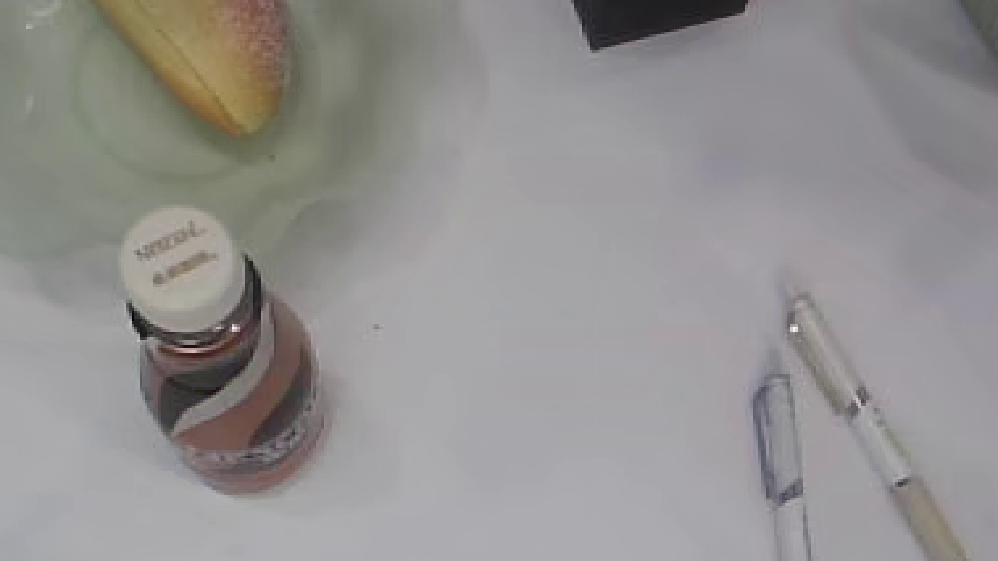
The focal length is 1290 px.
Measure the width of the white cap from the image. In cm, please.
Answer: 3 centimeters
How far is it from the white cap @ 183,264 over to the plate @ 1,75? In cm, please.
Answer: 23 centimeters
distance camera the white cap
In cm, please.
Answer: 34 centimeters
